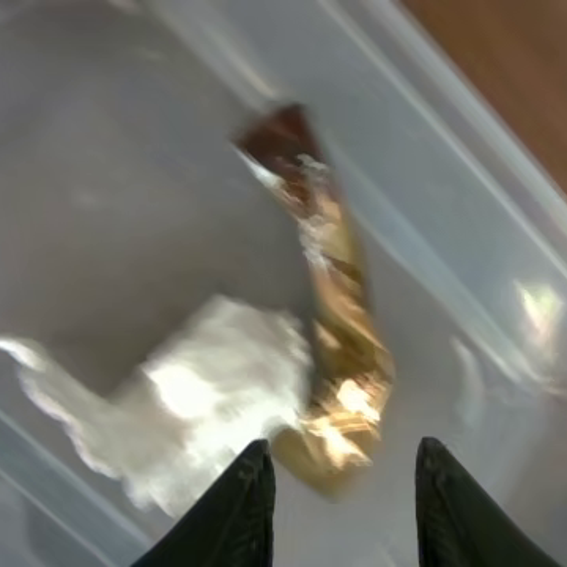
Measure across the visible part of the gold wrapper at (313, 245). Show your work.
True size ≈ 15.7 cm
Endpoints: (297, 106), (342, 485)
Apparent size = √((342 - 297)² + (485 - 106)²) = 382 px
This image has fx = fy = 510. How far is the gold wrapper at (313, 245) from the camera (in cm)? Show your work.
Depth = focal length × true size / apparent size = 510 × 15.7 / 382 = 21.0 cm
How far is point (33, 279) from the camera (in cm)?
20.7
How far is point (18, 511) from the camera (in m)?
0.196
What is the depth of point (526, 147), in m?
0.299
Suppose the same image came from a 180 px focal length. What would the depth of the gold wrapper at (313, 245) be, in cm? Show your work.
Depth = focal length × true size / apparent size = 180 × 15.7 / 382 = 7.4 cm
